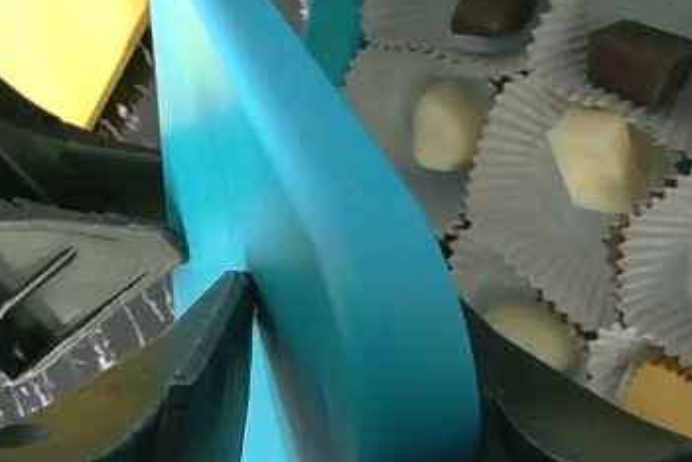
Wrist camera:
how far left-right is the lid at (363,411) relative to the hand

Right 0.4 cm

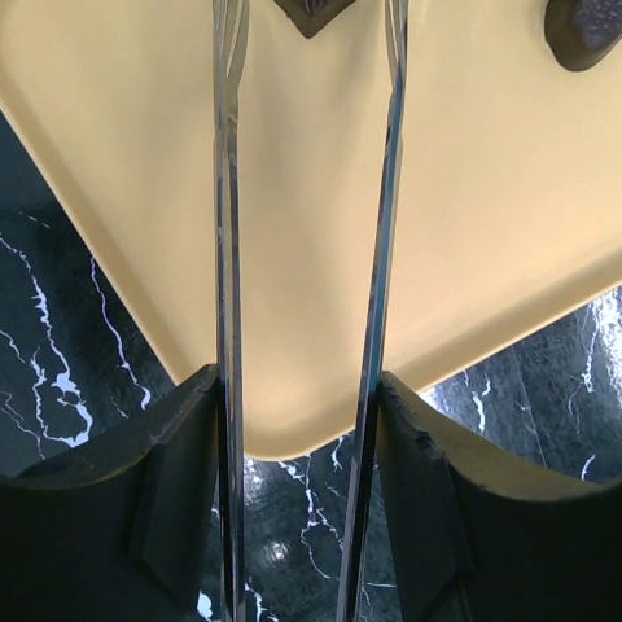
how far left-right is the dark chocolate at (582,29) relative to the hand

Right 10.3 cm

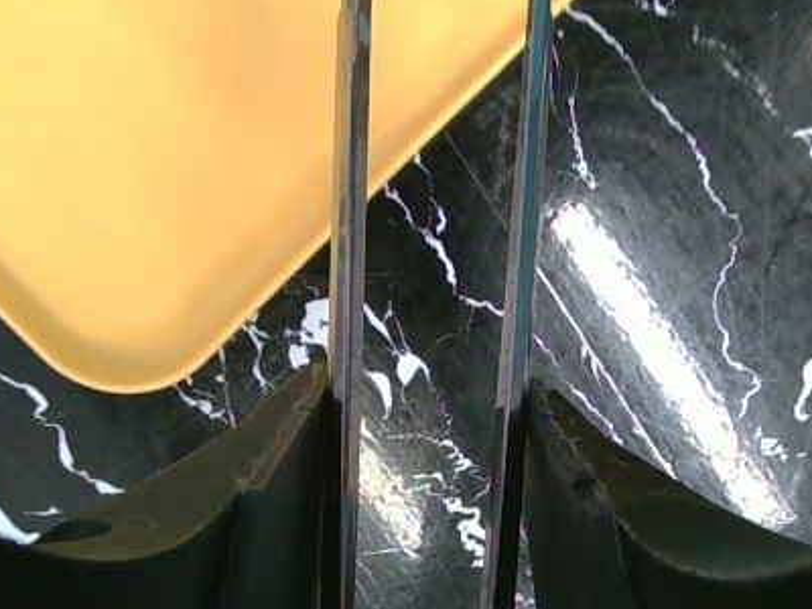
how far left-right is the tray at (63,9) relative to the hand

Left 10.9 cm

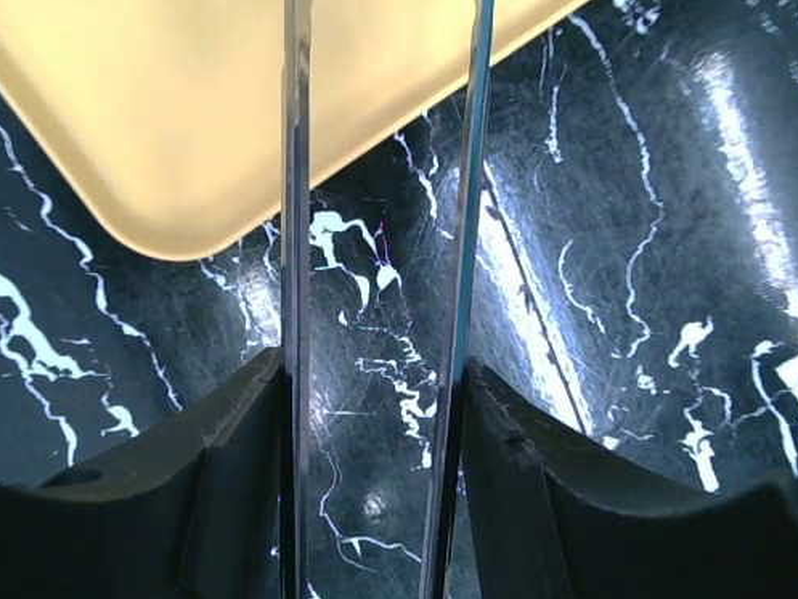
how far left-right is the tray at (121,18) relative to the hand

Left 9.2 cm

